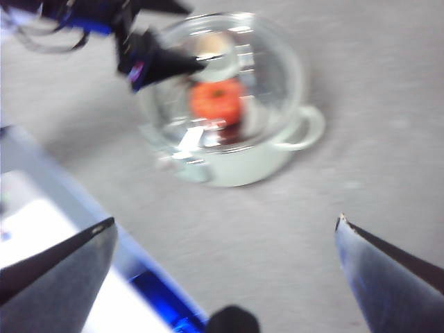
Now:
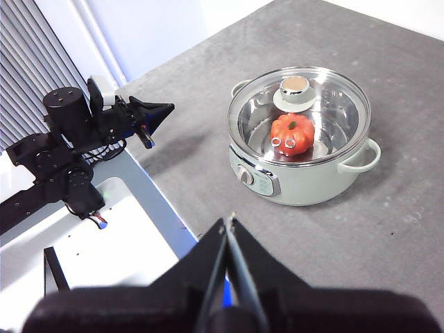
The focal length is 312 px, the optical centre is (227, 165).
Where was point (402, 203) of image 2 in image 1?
[344, 167]
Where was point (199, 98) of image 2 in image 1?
[106, 56]
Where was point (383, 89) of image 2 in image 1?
[318, 31]
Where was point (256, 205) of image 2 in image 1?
[190, 189]
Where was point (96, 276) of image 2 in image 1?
hidden
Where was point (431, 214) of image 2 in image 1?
[373, 175]
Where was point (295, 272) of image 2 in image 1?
[239, 261]
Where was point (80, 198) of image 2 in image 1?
out of view
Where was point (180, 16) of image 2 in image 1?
out of view
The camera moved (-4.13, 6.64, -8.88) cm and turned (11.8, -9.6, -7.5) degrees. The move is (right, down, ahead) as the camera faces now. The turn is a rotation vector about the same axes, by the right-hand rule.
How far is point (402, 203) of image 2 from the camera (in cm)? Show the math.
In image 1: (344, 167)
Lens distortion: small
Corrected for the turn = (344, 167) rotated by (-11.8, 9.6, 7.5) degrees = (407, 256)
Parallax in y = 256 - 203 = 53 px
Pixels from centre = 256 - 165 = 91 px
Depth = (focal length * move down - pixels from centre * move ahead) / parallax = (312 * 6.64 - 91 * (-8.88)) / 53 = (2071.68 - (-808.08)) / 53 = 2879.76 / 53 = 54.3 cm
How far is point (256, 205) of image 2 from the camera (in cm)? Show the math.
In image 1: (190, 189)
Lens distortion: small
Corrected for the turn = (190, 189) rotated by (-11.8, 9.6, 7.5) degrees = (235, 253)
Parallax in y = 253 - 205 = 48 px
Pixels from centre = 253 - 165 = 88 px
Depth = (focal length * move down - pixels from centre * move ahead) / parallax = (312 * 6.64 - 88 * (-8.88)) / 48 = (2071.68 - (-781.44)) / 48 = 2853.12 / 48 = 59.4 cm
